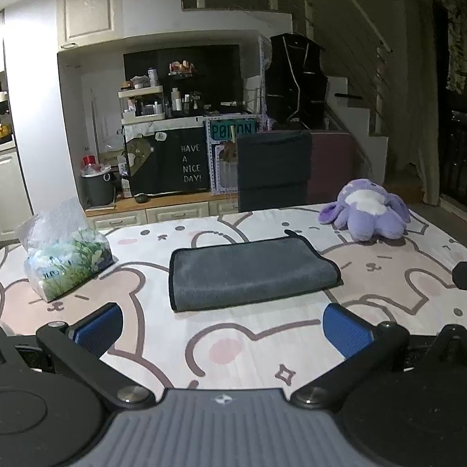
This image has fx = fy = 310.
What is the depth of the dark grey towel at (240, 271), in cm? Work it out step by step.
Actual span ≈ 29.5 cm
Edges: (169, 284), (323, 258)
Span in pixels = sqrt((323 - 169)^2 + (284 - 258)^2) = 156 px
Distance from the camera = focal length * actual span / span in pixels = 310 * 29.5 / 156 = 58.6 cm
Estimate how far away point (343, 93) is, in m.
2.071
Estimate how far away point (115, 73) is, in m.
2.149
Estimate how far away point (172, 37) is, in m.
1.853
